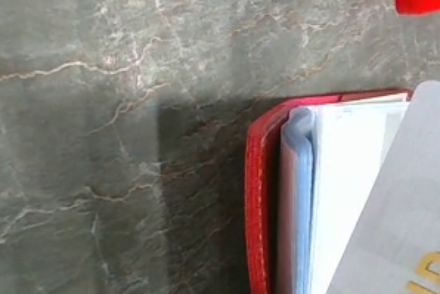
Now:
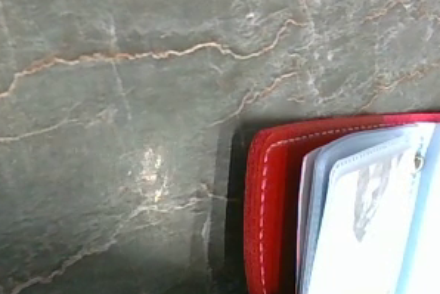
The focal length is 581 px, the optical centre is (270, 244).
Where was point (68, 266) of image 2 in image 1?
out of view
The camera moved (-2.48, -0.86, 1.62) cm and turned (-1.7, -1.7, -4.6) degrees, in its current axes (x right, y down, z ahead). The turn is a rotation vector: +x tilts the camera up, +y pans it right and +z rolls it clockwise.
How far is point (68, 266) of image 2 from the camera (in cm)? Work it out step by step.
Match in image 1: out of view, so can't triangulate
Depth ≈ 10.9 cm
